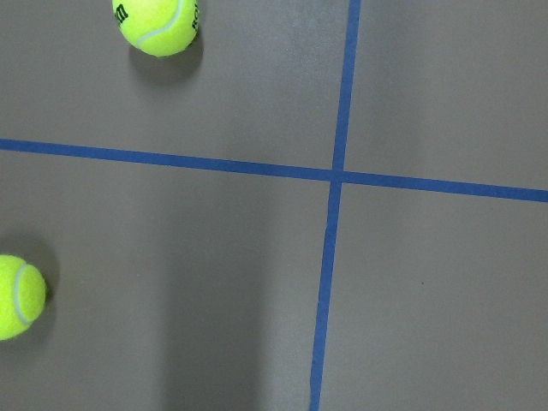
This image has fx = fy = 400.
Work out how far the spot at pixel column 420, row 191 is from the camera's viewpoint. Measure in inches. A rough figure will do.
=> 13 in.
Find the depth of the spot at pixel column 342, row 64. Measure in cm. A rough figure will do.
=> 35 cm.
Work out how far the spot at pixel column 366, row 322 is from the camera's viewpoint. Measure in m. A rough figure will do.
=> 0.34 m.
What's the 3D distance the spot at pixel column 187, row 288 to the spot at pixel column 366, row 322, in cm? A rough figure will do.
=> 16 cm.
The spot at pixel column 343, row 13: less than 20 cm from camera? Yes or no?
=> No.
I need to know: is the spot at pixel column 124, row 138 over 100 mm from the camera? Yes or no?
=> Yes.
